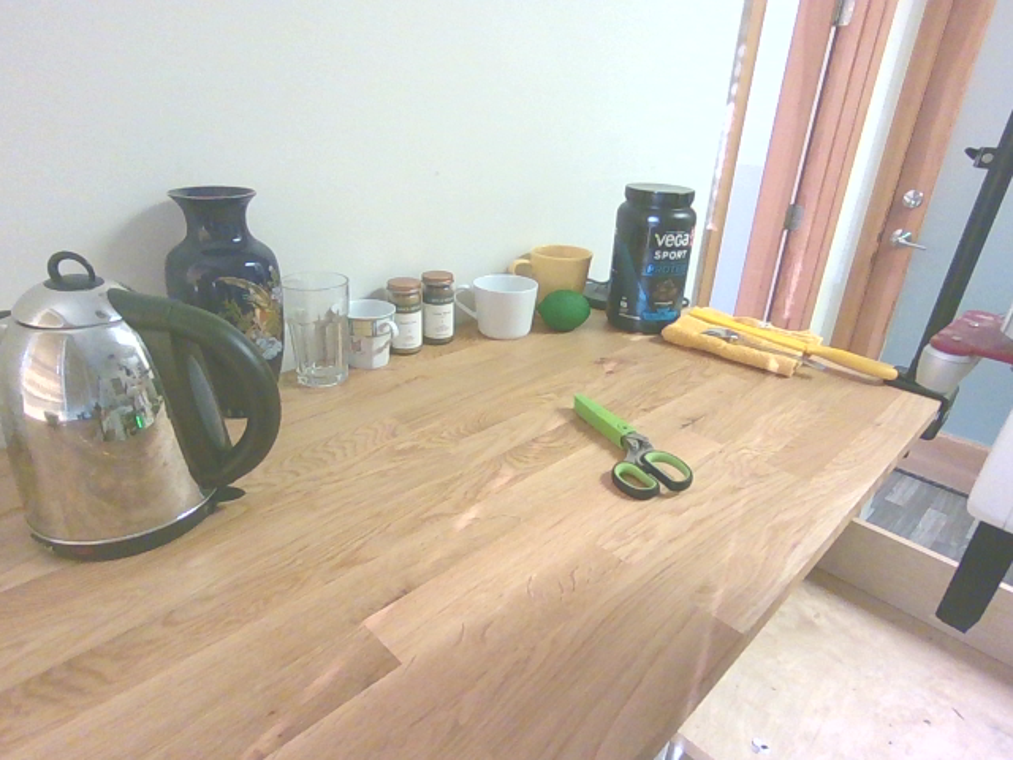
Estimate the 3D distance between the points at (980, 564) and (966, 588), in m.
0.022
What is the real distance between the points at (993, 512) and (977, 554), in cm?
6.4
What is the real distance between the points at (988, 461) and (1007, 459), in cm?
0.8
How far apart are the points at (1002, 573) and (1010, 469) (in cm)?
9.3
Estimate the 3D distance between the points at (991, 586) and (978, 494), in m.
0.090
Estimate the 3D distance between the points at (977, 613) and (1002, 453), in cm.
13.3
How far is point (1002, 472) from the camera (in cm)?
30.6
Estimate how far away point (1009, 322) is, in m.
0.355
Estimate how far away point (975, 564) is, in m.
0.363
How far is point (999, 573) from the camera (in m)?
0.355
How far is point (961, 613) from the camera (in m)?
0.382
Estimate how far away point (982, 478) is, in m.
0.313
